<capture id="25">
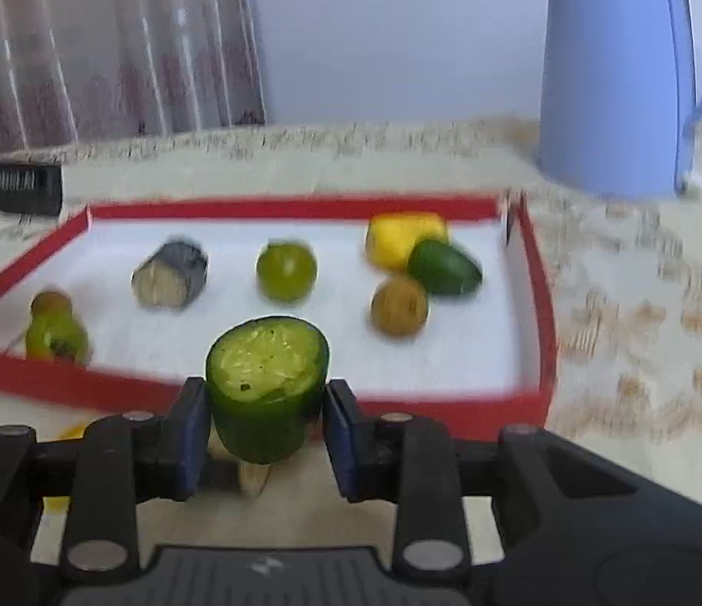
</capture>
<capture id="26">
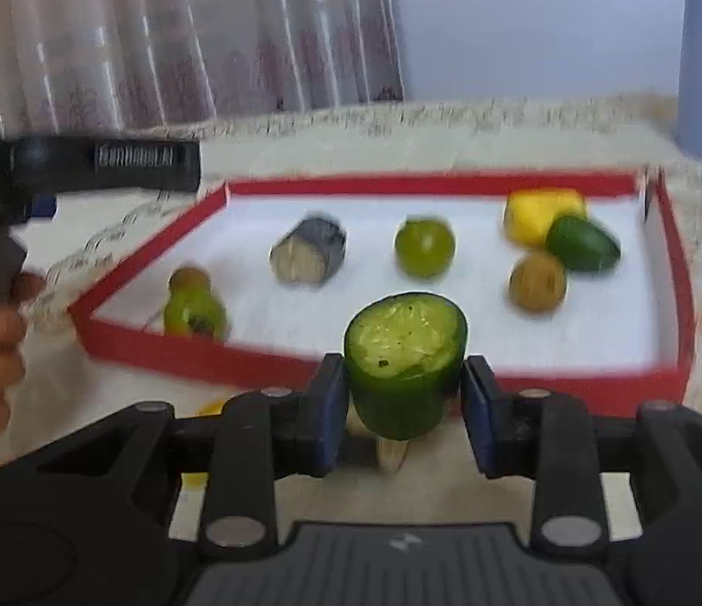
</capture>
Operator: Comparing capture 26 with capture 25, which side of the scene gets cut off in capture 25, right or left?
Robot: left
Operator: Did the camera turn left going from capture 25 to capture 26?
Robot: yes
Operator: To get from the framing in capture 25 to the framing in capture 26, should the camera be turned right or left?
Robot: left
